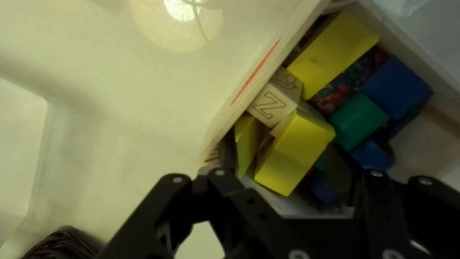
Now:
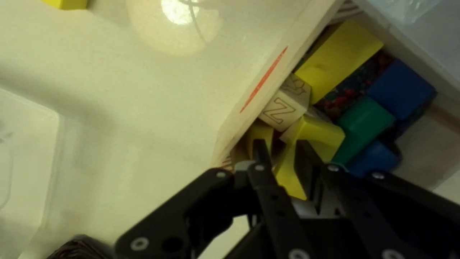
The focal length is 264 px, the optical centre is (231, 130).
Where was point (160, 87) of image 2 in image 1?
[151, 77]
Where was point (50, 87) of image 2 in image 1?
[38, 73]
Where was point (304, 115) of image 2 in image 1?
[296, 110]
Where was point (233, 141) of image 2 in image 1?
[220, 134]
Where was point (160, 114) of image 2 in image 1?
[151, 104]
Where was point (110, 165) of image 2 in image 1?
[99, 155]
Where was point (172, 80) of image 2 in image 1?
[163, 70]
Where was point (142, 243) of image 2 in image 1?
on the gripper
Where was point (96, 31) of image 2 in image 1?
[86, 17]
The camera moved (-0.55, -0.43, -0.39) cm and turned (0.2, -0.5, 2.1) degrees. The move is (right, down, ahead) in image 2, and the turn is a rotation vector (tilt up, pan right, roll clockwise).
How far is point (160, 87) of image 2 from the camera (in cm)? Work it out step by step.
In image 1: (151, 77)
Lens distortion: small
With the camera's turn undone = (151, 77) rotated by (-0.2, 0.5, -2.1) degrees = (152, 81)
Parallax in x = 152 - 160 = -8 px, too small to triangulate
Estimated depth ≈ 21.8 cm
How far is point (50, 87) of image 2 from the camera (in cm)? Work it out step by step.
In image 1: (38, 73)
Lens distortion: small
With the camera's turn undone = (38, 73) rotated by (-0.2, 0.5, -2.1) degrees = (40, 81)
Parallax in x = 40 - 50 = -10 px
Pixels from centre = 40 - 231 = -191 px
Depth = (focal length * move right - pixels from centre * move ahead) / parallax = (264 * (-0.55) - (-191) * (-0.39)) / (-10) = (-145.2 - 74.49) / (-10) = -219.69 / (-10) = 22.0 cm
